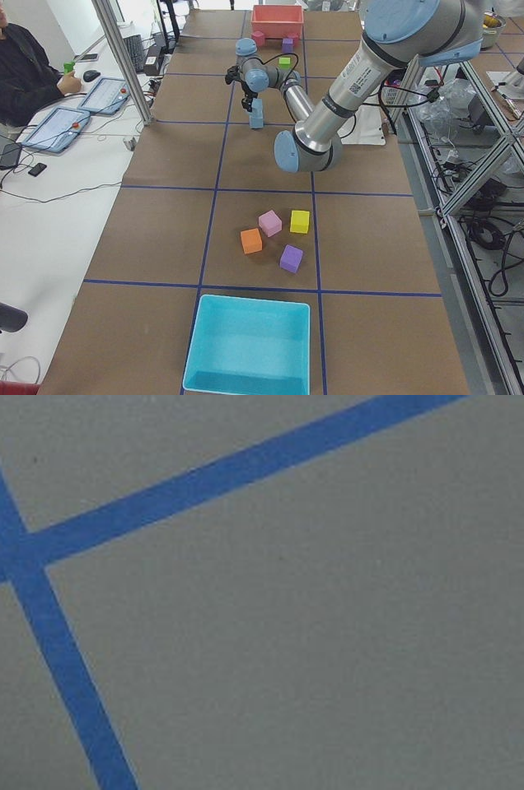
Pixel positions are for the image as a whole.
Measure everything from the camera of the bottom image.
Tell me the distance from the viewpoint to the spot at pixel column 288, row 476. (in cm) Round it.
~27 cm
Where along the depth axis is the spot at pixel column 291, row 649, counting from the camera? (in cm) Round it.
~27 cm
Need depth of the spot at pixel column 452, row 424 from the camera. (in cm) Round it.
~29 cm
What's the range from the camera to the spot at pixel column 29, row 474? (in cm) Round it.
~25 cm
